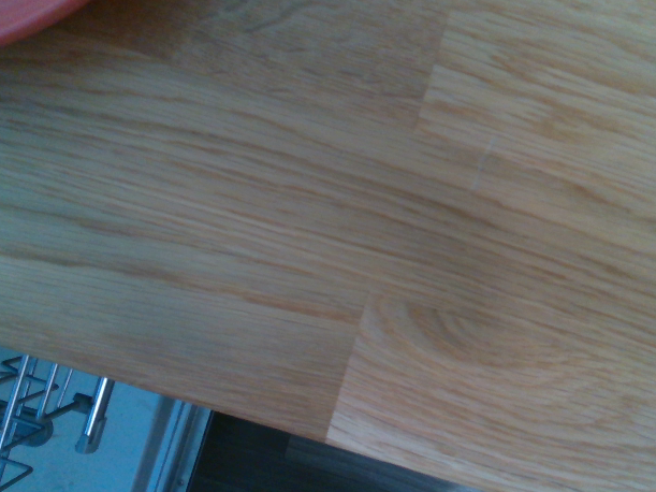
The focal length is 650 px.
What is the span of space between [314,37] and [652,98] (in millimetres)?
107

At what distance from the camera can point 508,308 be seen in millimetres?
204

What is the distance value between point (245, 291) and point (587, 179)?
0.369 feet

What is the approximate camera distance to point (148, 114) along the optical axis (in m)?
0.20

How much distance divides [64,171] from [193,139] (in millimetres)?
41

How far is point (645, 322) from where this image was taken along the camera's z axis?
205 mm

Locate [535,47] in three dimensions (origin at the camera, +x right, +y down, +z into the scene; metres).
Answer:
(0.064, -0.062, 0.203)

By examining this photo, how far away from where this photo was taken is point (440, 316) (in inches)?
8.04

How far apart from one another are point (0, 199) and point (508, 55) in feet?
0.54

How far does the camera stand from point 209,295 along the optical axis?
0.20 meters

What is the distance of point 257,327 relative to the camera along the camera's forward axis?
0.20 meters

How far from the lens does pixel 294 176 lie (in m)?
0.20

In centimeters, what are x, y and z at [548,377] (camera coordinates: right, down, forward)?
(6.9, 4.1, 20.5)

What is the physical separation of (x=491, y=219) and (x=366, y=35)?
69mm

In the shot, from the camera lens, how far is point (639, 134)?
204 millimetres

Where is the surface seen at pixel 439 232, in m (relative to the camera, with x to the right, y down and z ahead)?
(0.035, -0.004, 0.204)

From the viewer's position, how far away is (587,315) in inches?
8.06

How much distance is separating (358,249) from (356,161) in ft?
0.09
